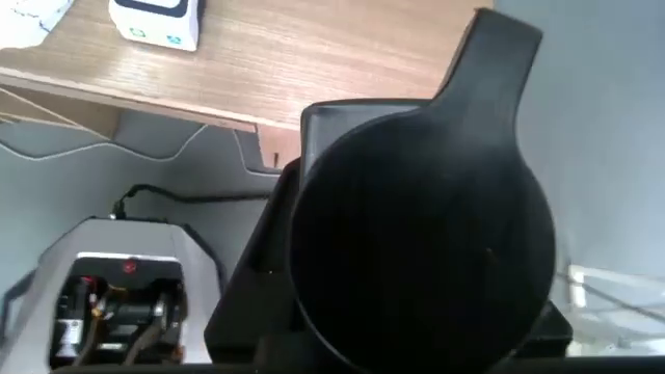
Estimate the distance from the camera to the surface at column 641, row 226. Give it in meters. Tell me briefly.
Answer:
It's 1.43 meters away.
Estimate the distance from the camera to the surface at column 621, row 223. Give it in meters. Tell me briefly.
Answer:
It's 1.41 meters away.
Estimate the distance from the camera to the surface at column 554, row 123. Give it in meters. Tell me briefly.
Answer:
It's 1.38 meters away.
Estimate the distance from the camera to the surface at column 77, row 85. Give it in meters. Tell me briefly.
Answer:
It's 0.43 meters away.
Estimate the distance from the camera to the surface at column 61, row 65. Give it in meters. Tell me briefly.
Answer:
It's 0.43 meters away.
